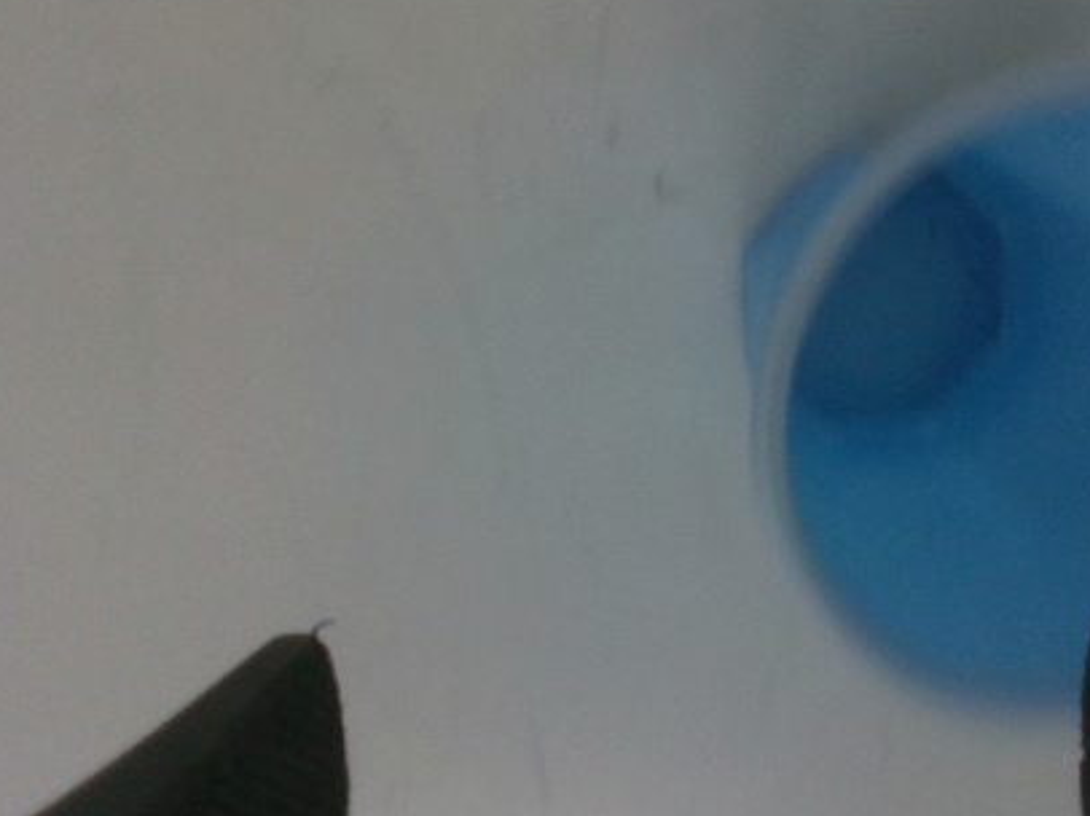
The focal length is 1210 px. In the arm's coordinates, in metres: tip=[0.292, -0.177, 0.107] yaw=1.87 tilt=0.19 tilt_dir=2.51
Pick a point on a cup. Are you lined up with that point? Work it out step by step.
Cup: pixel (1056, 387)
Where the gripper would land: (622, 433)
Gap right in the picture ≈ 0.072 m
Gap up in the picture ≈ 0.004 m
Picture right, in the arm's axes = (cos(yaw), sin(yaw)) = (cos(1.87), sin(1.87)) = (-0.295, 0.956)
Picture up, in the arm's axes = (-sin(yaw), cos(yaw)) = (-0.956, -0.295)
Move = gap right × picture right + gap up × picture up = 0.072 × (-0.295, 0.956) + 0.004 × (-0.956, -0.295) = (-0.025, 0.068) m
Target = tip + move = (0.292, -0.177) + (-0.025, 0.068) = (0.267, -0.109) m
Distance to move = √((-0.025)² + 0.068²) = 0.072 m
Lined up (within 0.02 m)? 0.072 ≥ 0.02, so no
